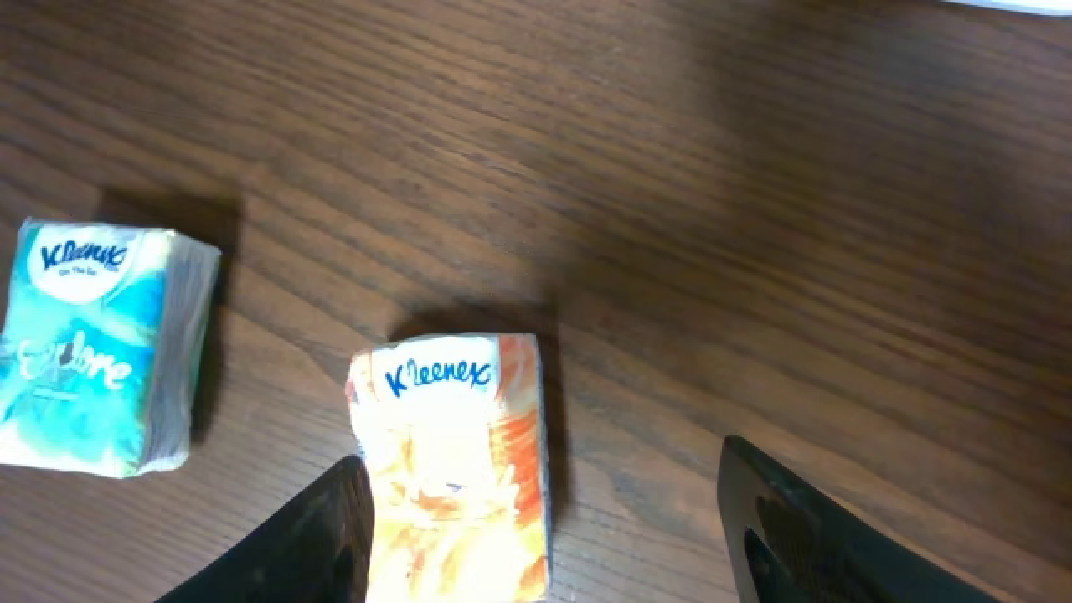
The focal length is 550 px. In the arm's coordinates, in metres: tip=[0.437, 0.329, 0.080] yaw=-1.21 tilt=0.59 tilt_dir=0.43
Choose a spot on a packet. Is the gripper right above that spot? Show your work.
Packet: at (103, 337)
Where the gripper would land: (541, 457)
Error right in the image ≈ -0.126 m
Error up in the image ≈ 0.032 m
Image right, in the arm's axes = (cos(yaw), sin(yaw)) = (cos(-1.21), sin(-1.21)) = (0.353, -0.936)
Image up, in the arm's axes = (-sin(yaw), cos(yaw)) = (0.936, 0.353)
Move = error right × image right + error up × image up = -0.126 × (0.353, -0.936) + 0.032 × (0.936, 0.353) = (-0.015, 0.129) m
Target = tip + move = (0.437, 0.329) + (-0.015, 0.129) = (0.422, 0.458) m
Distance to move = √((-0.015)² + 0.129²) = 0.130 m
Lined up (within 0.02 m)? 0.130 ≥ 0.02, so no
